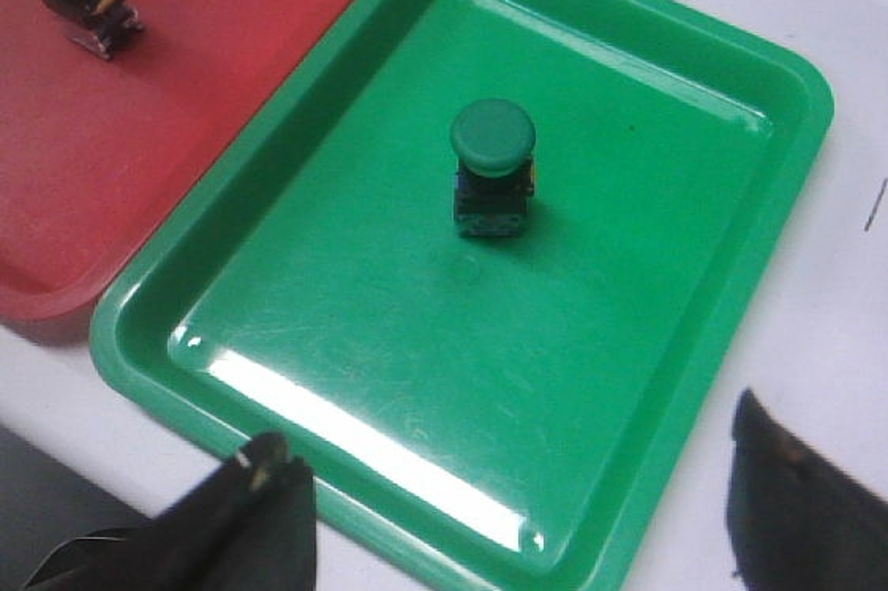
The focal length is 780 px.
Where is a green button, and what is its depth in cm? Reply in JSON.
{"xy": [493, 130], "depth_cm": 34.0}
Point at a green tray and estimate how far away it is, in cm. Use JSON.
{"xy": [490, 399], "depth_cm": 36.5}
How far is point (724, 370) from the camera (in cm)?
37.8
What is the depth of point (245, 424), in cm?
34.5
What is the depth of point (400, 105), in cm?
43.5
